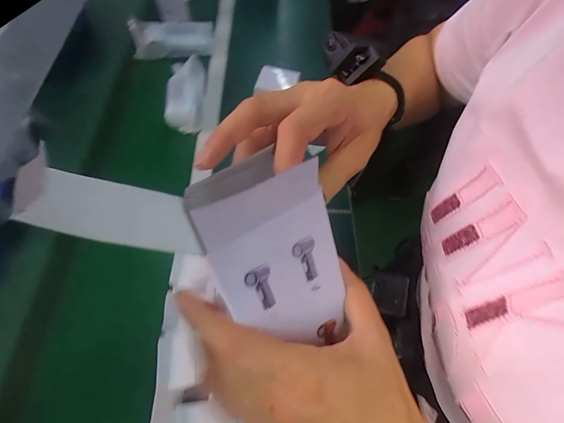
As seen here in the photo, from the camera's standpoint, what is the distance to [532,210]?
0.576 ft

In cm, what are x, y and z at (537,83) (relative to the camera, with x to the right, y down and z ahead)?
(13.9, -6.9, 17.4)

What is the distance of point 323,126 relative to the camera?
19.5 cm

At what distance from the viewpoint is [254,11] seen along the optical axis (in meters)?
0.990

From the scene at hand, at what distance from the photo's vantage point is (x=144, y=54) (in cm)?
77.9

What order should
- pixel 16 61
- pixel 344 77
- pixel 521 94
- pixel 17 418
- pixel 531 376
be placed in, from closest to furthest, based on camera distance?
pixel 531 376 < pixel 521 94 < pixel 344 77 < pixel 17 418 < pixel 16 61

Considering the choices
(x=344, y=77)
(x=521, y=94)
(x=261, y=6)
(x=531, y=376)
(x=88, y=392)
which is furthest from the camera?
(x=261, y=6)

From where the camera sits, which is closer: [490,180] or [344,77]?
[490,180]

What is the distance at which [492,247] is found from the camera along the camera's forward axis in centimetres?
19.3

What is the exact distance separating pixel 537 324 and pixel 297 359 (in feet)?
0.390

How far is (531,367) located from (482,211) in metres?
0.090

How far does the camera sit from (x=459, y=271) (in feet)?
0.673

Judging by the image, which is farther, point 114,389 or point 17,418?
point 114,389

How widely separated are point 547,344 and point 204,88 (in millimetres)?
807

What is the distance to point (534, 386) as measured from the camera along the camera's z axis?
0.148m

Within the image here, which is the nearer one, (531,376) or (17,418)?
(531,376)

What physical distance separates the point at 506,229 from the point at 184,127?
2.210 ft

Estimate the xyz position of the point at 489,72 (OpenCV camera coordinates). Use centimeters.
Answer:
(14.1, -9.4, 21.7)

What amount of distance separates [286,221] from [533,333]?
5.16 inches

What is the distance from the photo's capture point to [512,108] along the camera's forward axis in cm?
18.3

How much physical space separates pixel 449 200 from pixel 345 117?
94mm

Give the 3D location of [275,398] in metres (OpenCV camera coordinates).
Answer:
(-0.004, 0.098, 0.168)

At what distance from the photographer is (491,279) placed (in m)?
0.188
